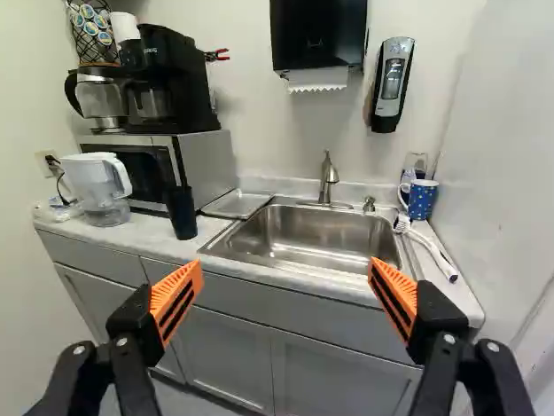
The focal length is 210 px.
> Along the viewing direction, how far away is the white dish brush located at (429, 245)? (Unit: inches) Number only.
24.0
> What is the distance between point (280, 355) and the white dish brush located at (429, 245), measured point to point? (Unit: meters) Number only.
0.573
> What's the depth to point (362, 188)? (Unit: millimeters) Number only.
973
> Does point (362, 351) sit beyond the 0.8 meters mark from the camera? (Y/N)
N
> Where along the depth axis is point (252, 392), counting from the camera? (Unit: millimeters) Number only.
825
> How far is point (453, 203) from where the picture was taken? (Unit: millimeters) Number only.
620
